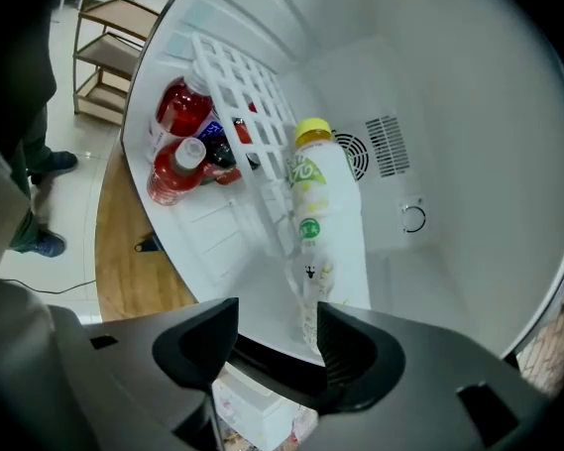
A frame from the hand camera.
Q: Which of the spot at pixel <360, 329> or the spot at pixel <160, 191> is the shorter distance from the camera?
A: the spot at pixel <360, 329>
B: the spot at pixel <160, 191>
A: A
Q: which one closer to camera, the spot at pixel <158, 129> or the spot at pixel <247, 338>?
A: the spot at pixel <247, 338>
B: the spot at pixel <158, 129>
A: B
Q: Given the spot at pixel <311, 128> and the spot at pixel <388, 242>, return the one farther from the camera.
A: the spot at pixel <311, 128>
B: the spot at pixel <388, 242>
A: B
Q: The spot at pixel <176, 239> — depth?
A: 226 mm
B: 488 mm
C: 1056 mm
D: 104 mm
A: A
